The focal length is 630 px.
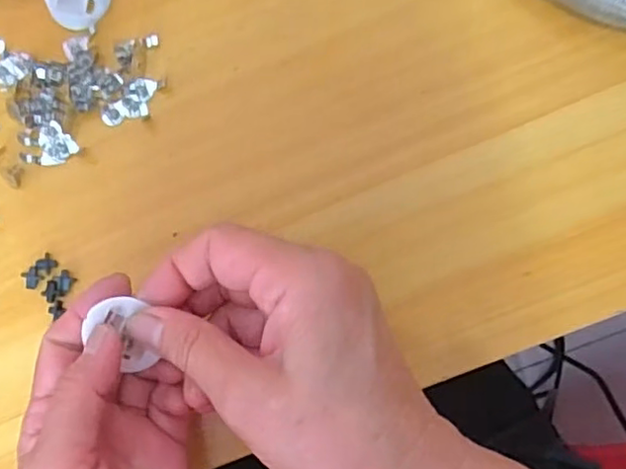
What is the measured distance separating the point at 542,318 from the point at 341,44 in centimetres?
15.7

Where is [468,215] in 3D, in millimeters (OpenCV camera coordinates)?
(68, -6, 309)

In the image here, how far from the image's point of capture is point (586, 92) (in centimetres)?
32.5

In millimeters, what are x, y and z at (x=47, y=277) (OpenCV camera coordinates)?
(-130, 21, 294)

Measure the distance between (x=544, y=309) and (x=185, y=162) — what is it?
7.09 inches

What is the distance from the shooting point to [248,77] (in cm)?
31.9

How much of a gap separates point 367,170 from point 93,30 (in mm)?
148

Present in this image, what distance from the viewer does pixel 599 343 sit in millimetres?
788

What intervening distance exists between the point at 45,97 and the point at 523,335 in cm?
25.3

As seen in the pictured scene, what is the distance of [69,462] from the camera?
0.656 feet

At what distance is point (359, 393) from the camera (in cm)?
19.3

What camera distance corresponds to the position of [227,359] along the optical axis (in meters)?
0.21

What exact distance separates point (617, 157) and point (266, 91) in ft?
0.53

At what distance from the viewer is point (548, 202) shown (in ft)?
1.03

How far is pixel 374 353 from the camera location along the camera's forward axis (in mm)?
201

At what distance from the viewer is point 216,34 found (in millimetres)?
322

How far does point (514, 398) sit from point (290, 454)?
0.26 metres

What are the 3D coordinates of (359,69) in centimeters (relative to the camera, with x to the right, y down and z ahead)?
(1.9, -7.4, 32.0)
